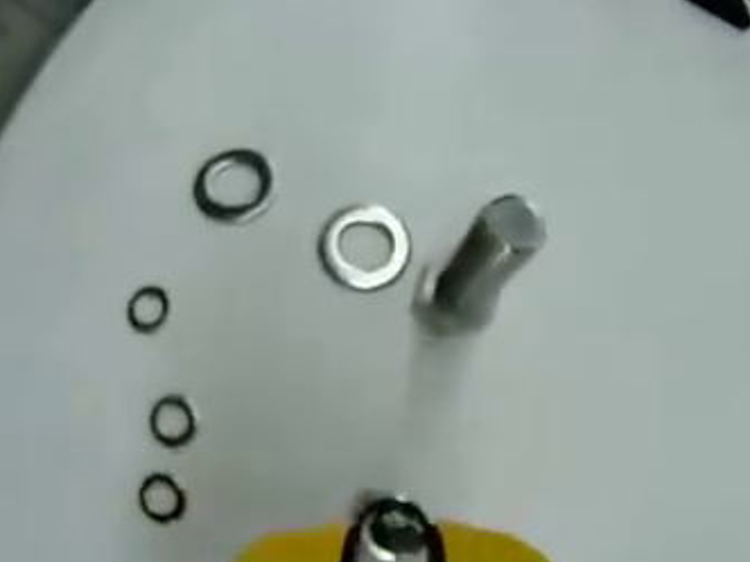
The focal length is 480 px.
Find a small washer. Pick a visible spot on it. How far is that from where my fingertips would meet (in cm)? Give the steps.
Where the fingertips would meet: at (389, 536), depth ≈ 12.5 cm
Small washer: at (355, 278), depth ≈ 18.2 cm
Forward = object depth - fingertip depth = 18.2 - 12.5 = 5.7 cm
Right of the fingertips ≈ -1.2 cm
Down from the fingertips ≈ -7.7 cm
Total distance = √(forward² + right² + down²) = √(5.7² + (-1.2)² + (-7.7)²) = 9.7 cm
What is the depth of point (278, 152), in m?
0.197
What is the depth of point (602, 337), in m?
0.187
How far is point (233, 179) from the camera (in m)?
0.190
